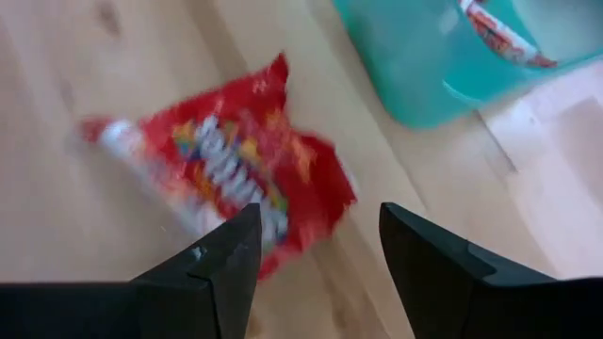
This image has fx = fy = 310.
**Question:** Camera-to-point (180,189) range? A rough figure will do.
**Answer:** 0.12 m

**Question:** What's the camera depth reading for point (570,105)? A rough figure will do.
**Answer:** 0.18 m

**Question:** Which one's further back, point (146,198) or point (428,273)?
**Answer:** point (146,198)

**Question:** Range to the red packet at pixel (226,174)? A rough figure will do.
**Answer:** 0.12 m

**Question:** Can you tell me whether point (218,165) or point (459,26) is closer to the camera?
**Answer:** point (459,26)

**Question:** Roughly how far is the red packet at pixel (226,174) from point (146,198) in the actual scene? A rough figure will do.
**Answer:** 0.04 m

